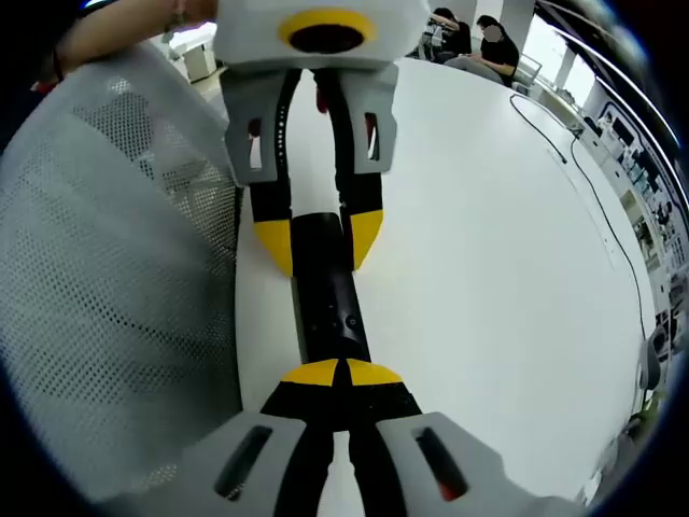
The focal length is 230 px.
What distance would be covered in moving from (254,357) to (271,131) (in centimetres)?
13.5

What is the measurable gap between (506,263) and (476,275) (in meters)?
0.04

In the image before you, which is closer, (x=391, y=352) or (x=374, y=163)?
(x=374, y=163)

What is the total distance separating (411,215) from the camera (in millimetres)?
186

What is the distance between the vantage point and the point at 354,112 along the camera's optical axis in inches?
3.87

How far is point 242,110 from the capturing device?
8.3 cm

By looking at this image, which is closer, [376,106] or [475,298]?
[376,106]

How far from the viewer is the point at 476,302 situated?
153 millimetres

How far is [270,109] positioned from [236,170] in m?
0.04

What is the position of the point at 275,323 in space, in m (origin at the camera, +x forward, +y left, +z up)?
(0.143, 0.045, -0.044)

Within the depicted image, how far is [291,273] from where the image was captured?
145 millimetres

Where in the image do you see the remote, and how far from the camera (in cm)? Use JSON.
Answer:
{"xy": [328, 308], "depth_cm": 13.4}

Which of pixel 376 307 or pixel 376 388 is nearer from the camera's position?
pixel 376 388

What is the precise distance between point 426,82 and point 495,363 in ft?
1.72

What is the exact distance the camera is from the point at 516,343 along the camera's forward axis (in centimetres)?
13.7

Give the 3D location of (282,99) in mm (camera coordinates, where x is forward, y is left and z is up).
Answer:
(87, 29, 76)

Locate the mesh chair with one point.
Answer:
[97,269]

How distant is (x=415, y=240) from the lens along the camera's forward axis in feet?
0.57

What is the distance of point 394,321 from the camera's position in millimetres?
147
